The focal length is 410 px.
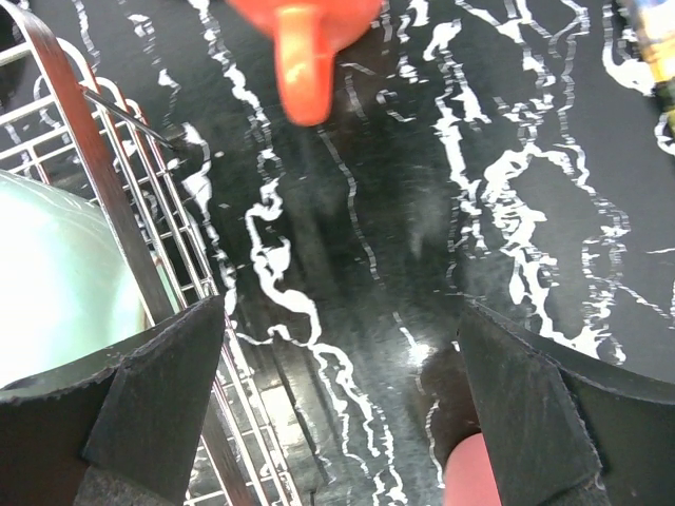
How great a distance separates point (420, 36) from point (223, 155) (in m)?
0.13

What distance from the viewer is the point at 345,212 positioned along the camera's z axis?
236 mm

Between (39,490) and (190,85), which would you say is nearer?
(39,490)

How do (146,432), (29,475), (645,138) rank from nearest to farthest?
(29,475) → (146,432) → (645,138)

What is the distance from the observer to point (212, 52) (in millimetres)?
228

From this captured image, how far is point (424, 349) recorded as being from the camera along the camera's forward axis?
244mm

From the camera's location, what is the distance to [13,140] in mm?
245

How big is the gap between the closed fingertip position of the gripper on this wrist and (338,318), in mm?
98

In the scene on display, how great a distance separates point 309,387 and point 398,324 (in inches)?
2.66

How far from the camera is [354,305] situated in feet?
0.80

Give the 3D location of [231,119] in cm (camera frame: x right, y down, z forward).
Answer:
(-6.2, -7.8, 23.3)

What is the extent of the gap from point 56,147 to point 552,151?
285 mm

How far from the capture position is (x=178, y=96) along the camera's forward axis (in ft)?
0.77

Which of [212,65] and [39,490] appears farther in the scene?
[212,65]

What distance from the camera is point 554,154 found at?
221mm

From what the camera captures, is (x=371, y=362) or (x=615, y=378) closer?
(x=615, y=378)

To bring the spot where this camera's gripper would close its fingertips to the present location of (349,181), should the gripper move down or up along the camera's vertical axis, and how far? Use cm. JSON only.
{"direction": "up", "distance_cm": 6.2}

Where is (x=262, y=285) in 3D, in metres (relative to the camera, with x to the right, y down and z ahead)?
(-0.047, 0.016, 0.246)

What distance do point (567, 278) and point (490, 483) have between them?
0.12 metres

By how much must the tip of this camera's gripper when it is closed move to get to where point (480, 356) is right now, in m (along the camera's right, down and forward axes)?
(0.044, 0.011, -0.024)

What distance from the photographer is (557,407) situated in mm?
79

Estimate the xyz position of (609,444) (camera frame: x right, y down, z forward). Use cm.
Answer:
(4.2, 2.9, 6.4)

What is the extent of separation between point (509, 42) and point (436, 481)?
258 millimetres

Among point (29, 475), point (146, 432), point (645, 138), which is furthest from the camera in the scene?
point (645, 138)

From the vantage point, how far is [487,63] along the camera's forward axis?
0.713ft

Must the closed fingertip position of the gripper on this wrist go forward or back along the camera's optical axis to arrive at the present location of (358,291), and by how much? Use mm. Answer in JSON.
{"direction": "forward", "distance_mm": 93}

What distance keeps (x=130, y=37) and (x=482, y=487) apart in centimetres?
30.2
